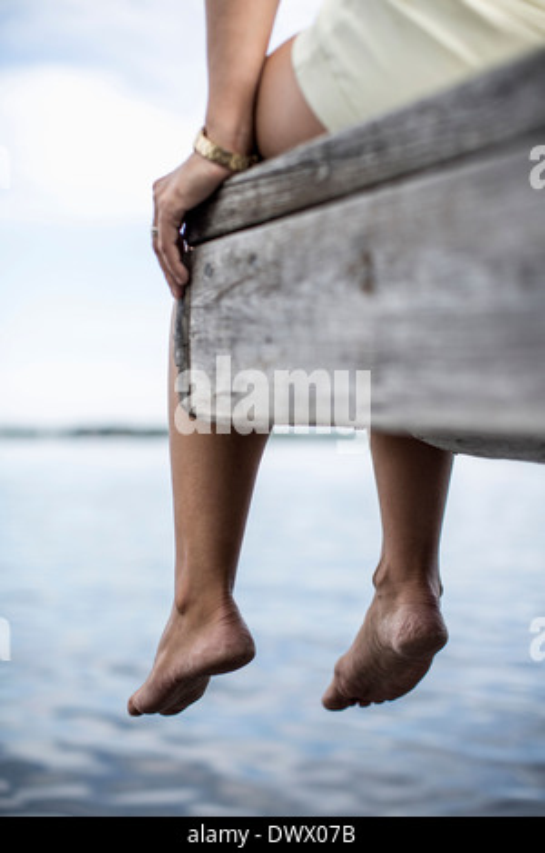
Need the camera-distance difference: the spot at (373, 22) minus the spot at (500, 401). Answer: The depth of the spot at (373, 22) minus the depth of the spot at (500, 401) comes out to 29 centimeters.
the depth at the gold wristwatch? Answer: Along the camera's viewing axis, the gold wristwatch is 158 centimeters out.
Quick check: how far is the spot at (351, 262) from the gold wristwatch at (222, 155)? Answer: The Euclidean distance from the spot at (351, 262) to the gold wristwatch at (222, 155) measures 35 centimeters.
